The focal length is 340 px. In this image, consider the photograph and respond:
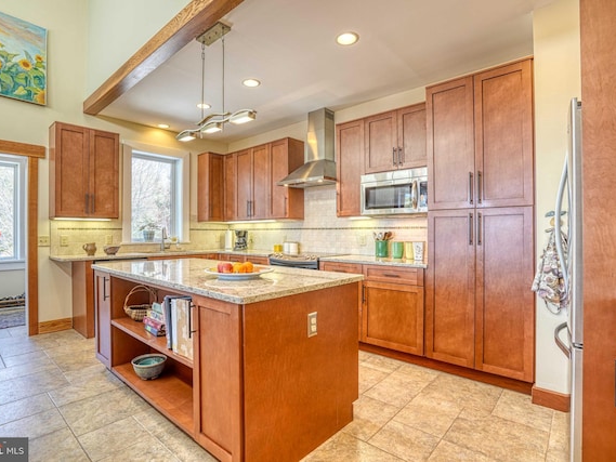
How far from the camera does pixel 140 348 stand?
9.30 feet

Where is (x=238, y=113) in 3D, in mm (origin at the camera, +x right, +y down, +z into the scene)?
(-455, -769, 2218)

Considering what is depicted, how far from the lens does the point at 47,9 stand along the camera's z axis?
385cm

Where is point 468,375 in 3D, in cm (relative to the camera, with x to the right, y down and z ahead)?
(130, 118, 281)

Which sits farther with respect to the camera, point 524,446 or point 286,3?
point 286,3

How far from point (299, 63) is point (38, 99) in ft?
10.0

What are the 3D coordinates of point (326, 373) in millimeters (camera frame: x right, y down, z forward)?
(100, 798, 1908)

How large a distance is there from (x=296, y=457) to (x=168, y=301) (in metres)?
1.13

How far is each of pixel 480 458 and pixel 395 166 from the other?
2.47 metres

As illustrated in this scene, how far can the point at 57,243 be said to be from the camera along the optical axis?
13.3 ft

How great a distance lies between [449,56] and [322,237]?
8.04ft

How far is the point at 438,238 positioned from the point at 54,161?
4.17 meters

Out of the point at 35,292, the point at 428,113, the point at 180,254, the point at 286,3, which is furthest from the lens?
the point at 180,254

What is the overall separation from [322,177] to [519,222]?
2037mm

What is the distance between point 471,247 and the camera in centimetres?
274

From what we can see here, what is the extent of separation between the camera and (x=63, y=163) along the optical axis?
3855 millimetres

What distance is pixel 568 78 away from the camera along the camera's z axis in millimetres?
2248

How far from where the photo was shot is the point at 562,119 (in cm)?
226

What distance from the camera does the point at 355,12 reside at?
236cm

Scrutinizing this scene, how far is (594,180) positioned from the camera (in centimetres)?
138

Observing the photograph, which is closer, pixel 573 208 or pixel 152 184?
pixel 573 208

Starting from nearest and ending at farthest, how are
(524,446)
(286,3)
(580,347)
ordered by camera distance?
(580,347) → (524,446) → (286,3)

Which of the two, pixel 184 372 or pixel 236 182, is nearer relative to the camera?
pixel 184 372
